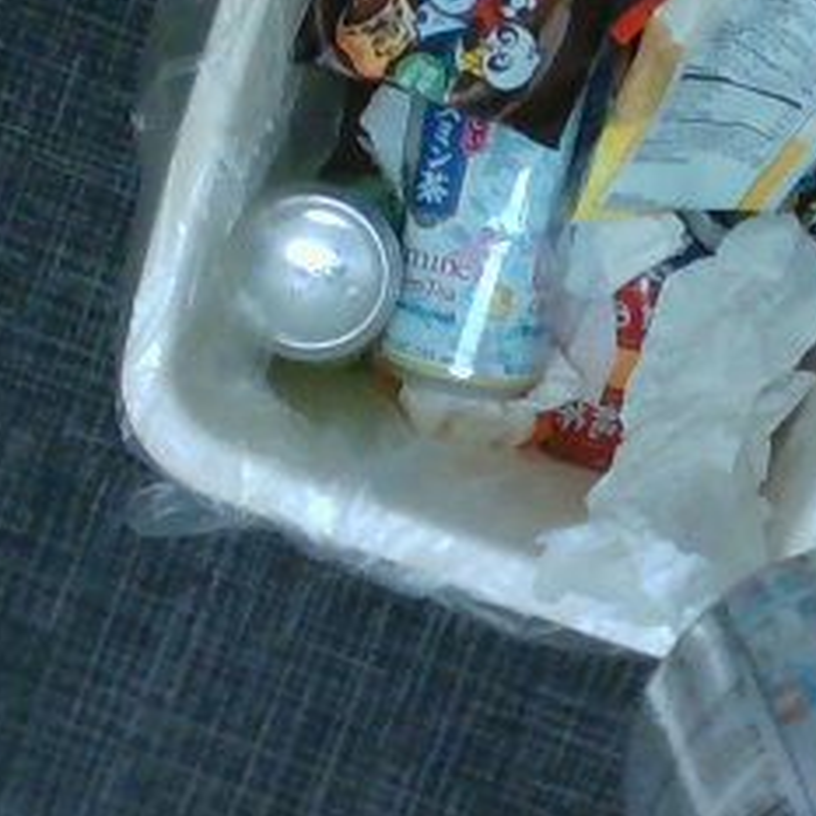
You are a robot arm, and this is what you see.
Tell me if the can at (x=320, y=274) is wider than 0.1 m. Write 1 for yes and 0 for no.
0
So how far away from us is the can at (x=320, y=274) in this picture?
It's 65.8 cm away.
